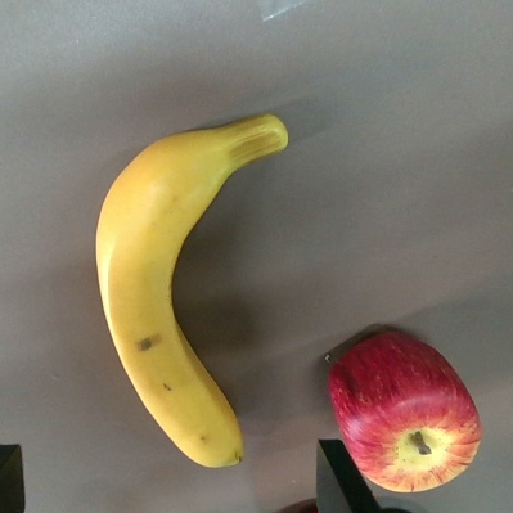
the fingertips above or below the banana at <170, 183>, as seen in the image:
below
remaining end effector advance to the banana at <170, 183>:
1.4 centimetres
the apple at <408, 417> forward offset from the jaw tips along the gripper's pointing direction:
3.6 centimetres
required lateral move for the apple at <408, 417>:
right
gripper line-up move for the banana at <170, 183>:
0.1 centimetres to the left, 8.9 centimetres up
